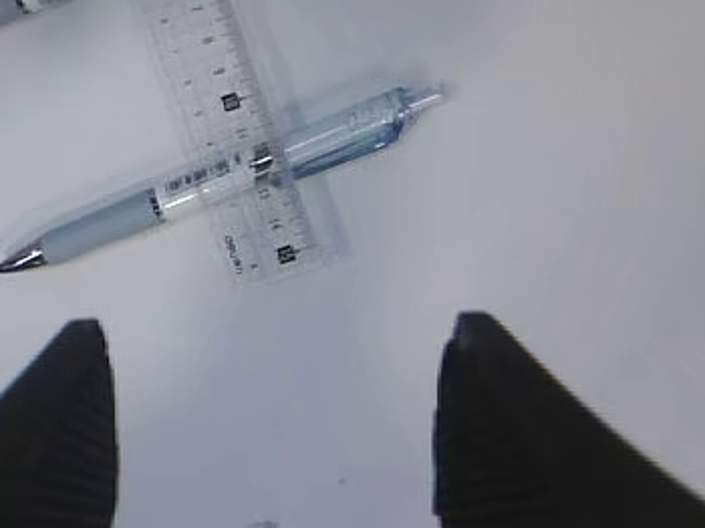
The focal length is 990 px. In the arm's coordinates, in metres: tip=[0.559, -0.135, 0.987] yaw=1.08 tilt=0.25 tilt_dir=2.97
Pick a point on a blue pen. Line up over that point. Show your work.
Blue pen: pixel (369, 125)
Where the gripper would land: (305, 101)
Offset right in the picture: about 0.020 m
Offset up in the picture: about -0.006 m
Picture right, in the arm's axes = (cos(yaw), sin(yaw)) = (cos(1.08), sin(1.08)) = (0.471, 0.882)
Picture up, in the arm's axes = (-sin(yaw), cos(yaw)) = (-0.882, 0.471)
Move = offset right * picture right + offset up * picture up = 0.020 * (0.471, 0.882) + (-0.006) * (-0.882, 0.471) = (0.015, 0.015) m
Target = tip + move = (0.559, -0.135) + (0.015, 0.015) = (0.574, -0.120) m
Distance to move = sqrt(0.015^2 + 0.015^2) = 0.021 m
Lined up to begin with (within 0.02 m)? 0.021 >= 0.02, so no
